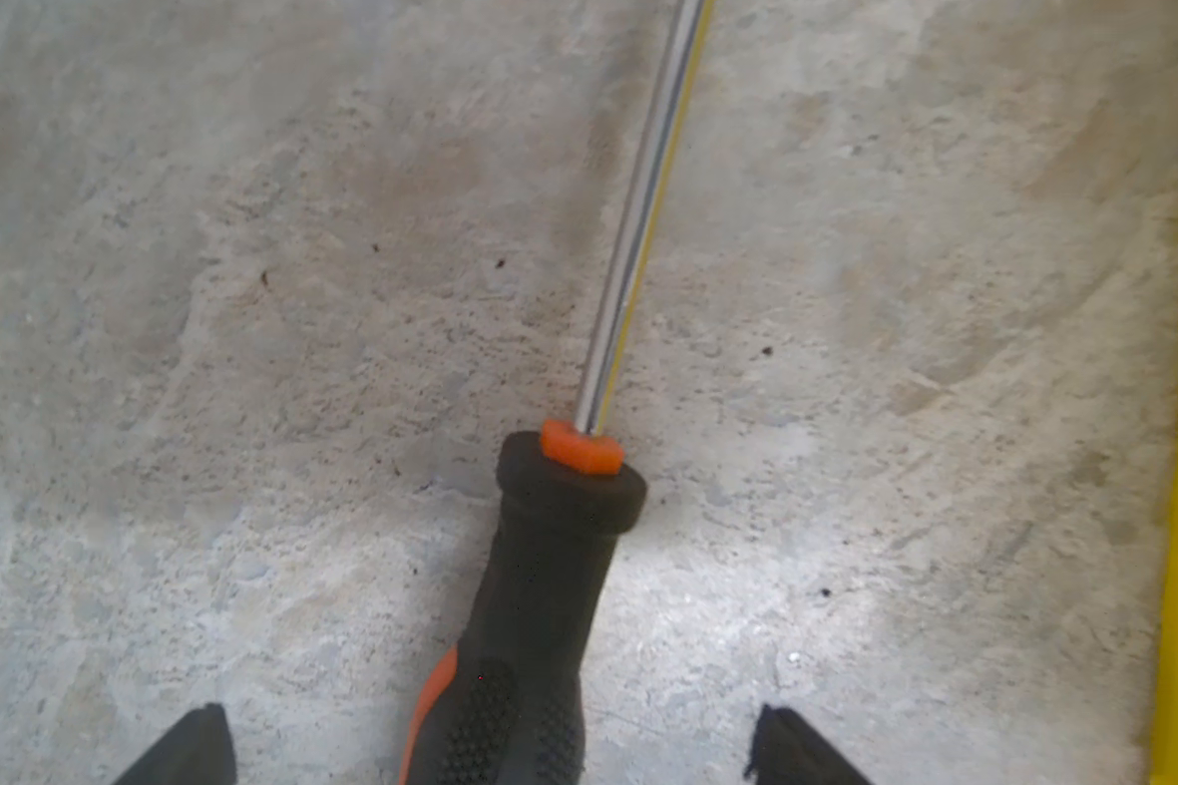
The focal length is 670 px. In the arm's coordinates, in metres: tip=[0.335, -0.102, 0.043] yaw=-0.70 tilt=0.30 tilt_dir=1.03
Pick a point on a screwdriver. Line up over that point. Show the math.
Screwdriver: pixel (557, 551)
Going straight down, the gripper lands at: (501, 653)
Error right in the image ≈ 0.008 m
Error up in the image ≈ 0.016 m
Image right, in the arm's axes = (cos(yaw), sin(yaw)) = (cos(-0.70), sin(-0.70)) = (0.765, -0.644)
Image up, in the arm's axes = (-sin(yaw), cos(yaw)) = (0.644, 0.765)
Move = error right × image right + error up × image up = 0.008 × (0.765, -0.644) + 0.016 × (0.644, 0.765) = (0.016, 0.007) m
Target = tip + move = (0.335, -0.102) + (0.016, 0.007) = (0.351, -0.095) m
Distance to move = √(0.016² + 0.007²) = 0.017 m
Already lined up (within 0.02 m)? 0.017 < 0.02, so yes
